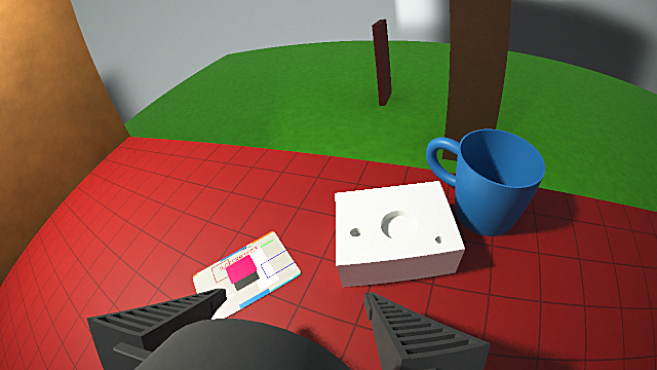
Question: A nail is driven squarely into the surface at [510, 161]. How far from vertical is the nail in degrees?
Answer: ~85 deg

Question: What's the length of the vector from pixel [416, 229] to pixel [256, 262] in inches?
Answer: ~5.1 in

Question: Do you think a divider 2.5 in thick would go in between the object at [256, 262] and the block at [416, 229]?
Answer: No

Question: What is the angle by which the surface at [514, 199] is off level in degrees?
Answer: ~87 deg

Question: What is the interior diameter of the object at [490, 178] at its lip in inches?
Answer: ~2.7 in

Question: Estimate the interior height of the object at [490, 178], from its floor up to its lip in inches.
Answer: ~2.3 in

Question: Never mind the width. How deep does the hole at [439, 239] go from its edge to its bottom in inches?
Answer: ~0.2 in

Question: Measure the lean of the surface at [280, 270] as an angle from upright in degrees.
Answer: ~90 deg

